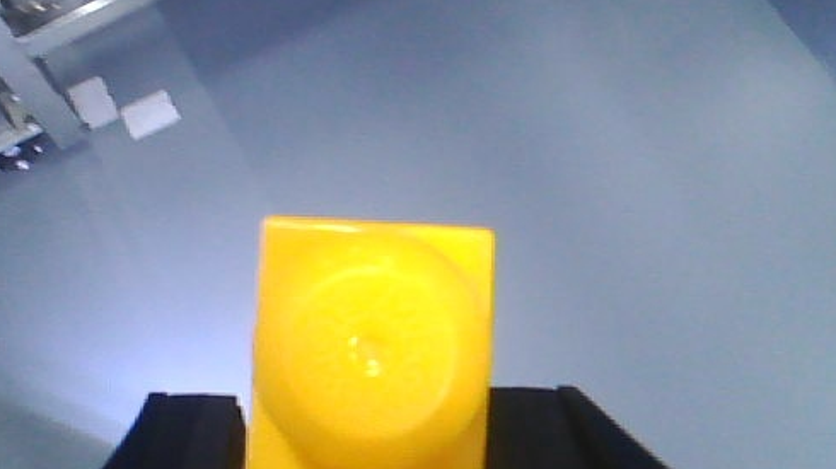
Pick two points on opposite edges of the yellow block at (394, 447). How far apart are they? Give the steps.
Physical size: about 3.2 cm
Edges: (247, 440), (484, 452)
Size in pixels = sqrt((484 - 247)^2 + (452 - 440)^2) = 237 px
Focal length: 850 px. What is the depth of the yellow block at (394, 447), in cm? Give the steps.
Depth = focal length * physical size / size in pixels = 850 * 3.2 / 237 = 11.5 cm
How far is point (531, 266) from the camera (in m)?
1.139
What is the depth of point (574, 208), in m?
1.166
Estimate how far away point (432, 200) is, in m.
1.160
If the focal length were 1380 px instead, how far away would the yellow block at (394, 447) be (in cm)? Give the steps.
Depth = focal length * physical size / size in pixels = 1380 * 3.2 / 237 = 18.6 cm
